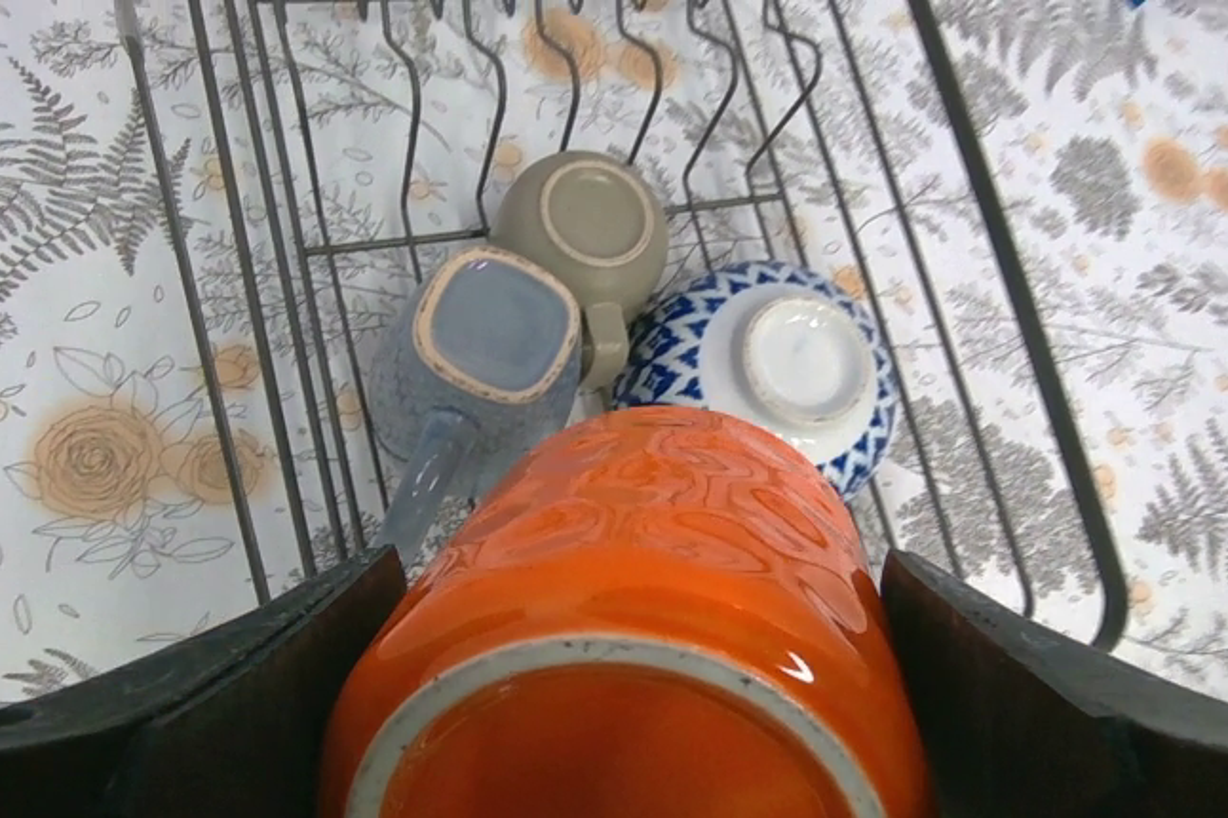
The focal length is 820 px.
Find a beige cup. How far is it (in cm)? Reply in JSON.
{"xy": [582, 219], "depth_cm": 28.1}
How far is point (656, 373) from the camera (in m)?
0.298
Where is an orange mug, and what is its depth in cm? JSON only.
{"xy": [626, 740], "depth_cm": 9.1}
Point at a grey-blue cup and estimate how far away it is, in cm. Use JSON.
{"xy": [476, 366], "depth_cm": 22.0}
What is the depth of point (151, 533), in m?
0.293
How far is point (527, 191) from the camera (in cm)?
27.6
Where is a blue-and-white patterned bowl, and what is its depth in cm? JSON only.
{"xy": [755, 347], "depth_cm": 28.4}
